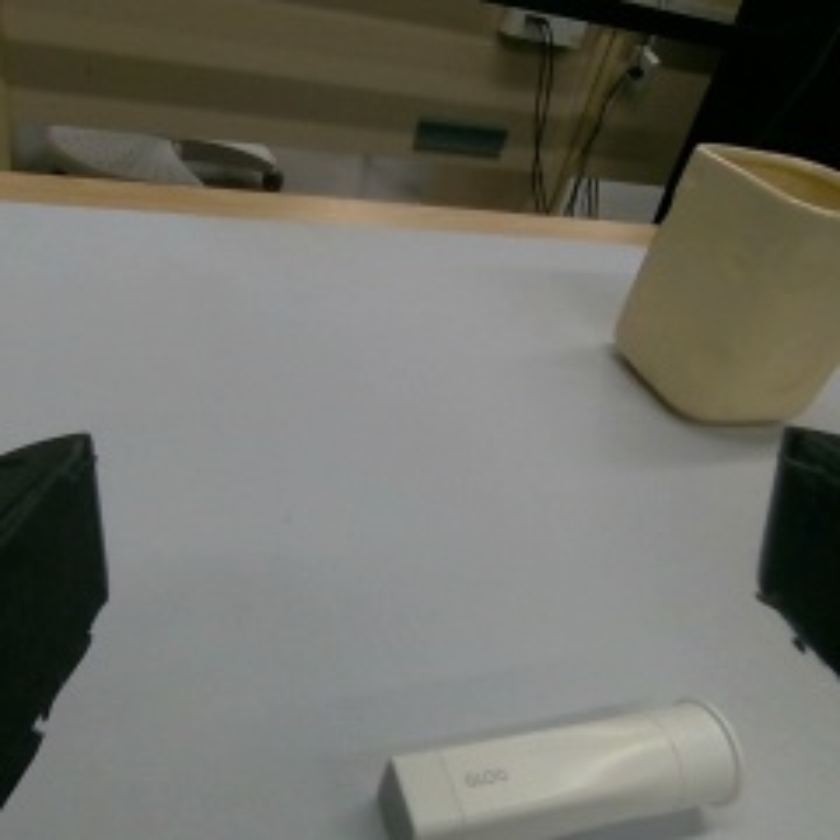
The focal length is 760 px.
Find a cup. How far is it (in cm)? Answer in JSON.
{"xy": [785, 246], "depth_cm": 30.3}
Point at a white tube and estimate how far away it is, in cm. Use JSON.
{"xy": [547, 782], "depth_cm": 17.7}
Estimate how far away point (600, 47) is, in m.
1.55
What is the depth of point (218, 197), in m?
0.50
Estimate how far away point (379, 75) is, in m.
1.47
